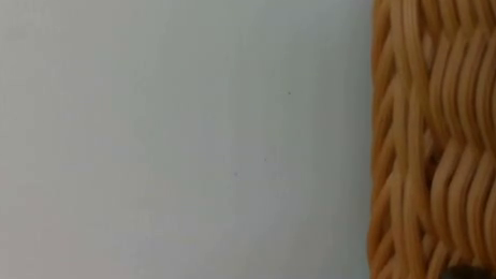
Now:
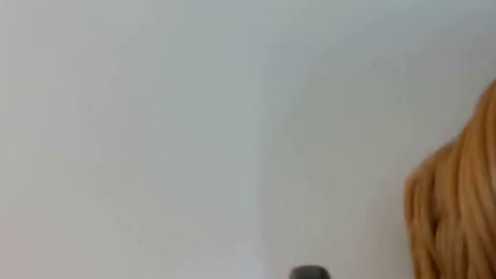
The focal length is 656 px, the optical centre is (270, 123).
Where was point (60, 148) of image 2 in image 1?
out of view
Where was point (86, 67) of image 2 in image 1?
out of view
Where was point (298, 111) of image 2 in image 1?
out of view
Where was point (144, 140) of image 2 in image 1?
out of view
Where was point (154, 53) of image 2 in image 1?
out of view
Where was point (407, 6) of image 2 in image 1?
out of view
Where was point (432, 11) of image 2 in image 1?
out of view
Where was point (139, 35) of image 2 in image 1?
out of view
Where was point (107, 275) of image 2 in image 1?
out of view
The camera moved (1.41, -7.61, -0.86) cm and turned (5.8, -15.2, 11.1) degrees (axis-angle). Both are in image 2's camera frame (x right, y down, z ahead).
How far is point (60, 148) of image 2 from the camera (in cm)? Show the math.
Match in image 1: out of view, so can't triangulate
Depth ≈ 19.6 cm
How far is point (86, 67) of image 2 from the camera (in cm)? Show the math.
Match in image 1: out of view, so can't triangulate
Depth ≈ 19.9 cm
